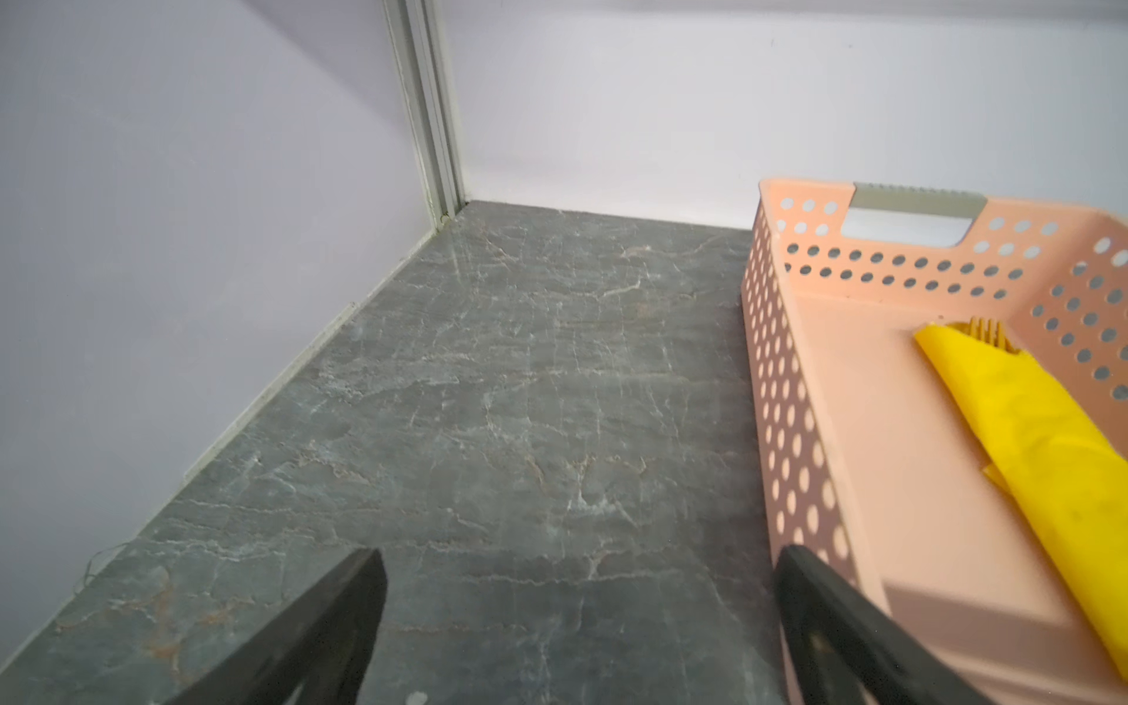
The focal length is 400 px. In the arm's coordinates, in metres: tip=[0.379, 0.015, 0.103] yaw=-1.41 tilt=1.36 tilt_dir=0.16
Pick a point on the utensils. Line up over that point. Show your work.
Utensils: at (984, 328)
Spot straight below the gripper: (567, 687)
Gap right in the picture ≈ 0.276 m
Gap up in the picture ≈ 0.166 m
Picture right, in the arm's axes = (cos(yaw), sin(yaw)) = (cos(-1.41), sin(-1.41)) = (0.160, -0.987)
Picture up, in the arm's axes = (-sin(yaw), cos(yaw)) = (0.987, 0.160)
Move = gap right × picture right + gap up × picture up = 0.276 × (0.160, -0.987) + 0.166 × (0.987, 0.160) = (0.208, -0.246) m
Goal = tip + move = (0.379, 0.015) + (0.208, -0.246) = (0.587, -0.231) m
Length of the move = √(0.208² + (-0.246)²) = 0.322 m
Lined up before moving (within 0.02 m)? 0.322 ≥ 0.02, so no
